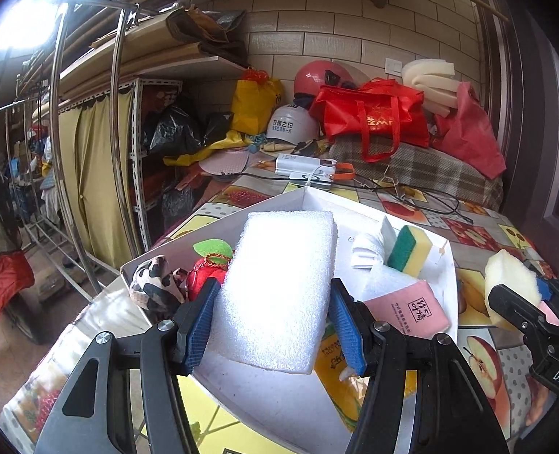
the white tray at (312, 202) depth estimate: 14.1 in.
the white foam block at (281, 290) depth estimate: 4.0 in.
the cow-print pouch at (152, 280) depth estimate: 4.7 in.
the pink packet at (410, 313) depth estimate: 5.5 in.
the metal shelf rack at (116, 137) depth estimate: 20.8 in.
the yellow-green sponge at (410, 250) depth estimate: 8.1 in.
